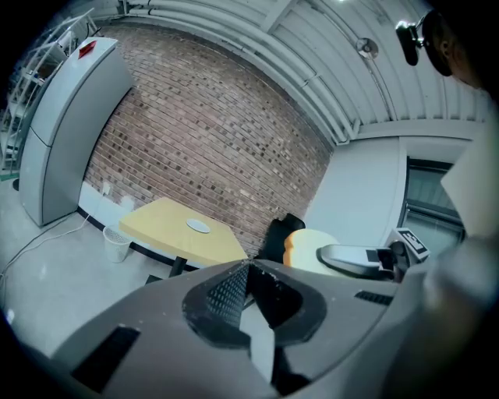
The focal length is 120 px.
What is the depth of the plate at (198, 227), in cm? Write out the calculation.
Physical size: about 15.2 cm
Opposite edges: (187, 220), (209, 231)
Apparent size = sqrt((209 - 187)^2 + (231 - 220)^2) = 25 px
Depth = focal length * physical size / apparent size = 120 * 15.2 / 25 = 73.0 cm
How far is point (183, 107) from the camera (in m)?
0.925
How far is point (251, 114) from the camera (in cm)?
118.9
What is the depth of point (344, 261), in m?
0.112
